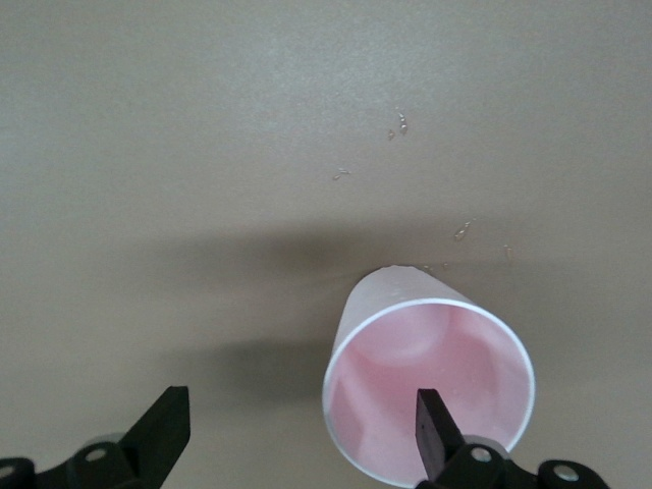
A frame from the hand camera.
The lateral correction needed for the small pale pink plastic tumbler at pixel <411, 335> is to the right.
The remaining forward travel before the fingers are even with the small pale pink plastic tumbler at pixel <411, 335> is 0.053 meters.
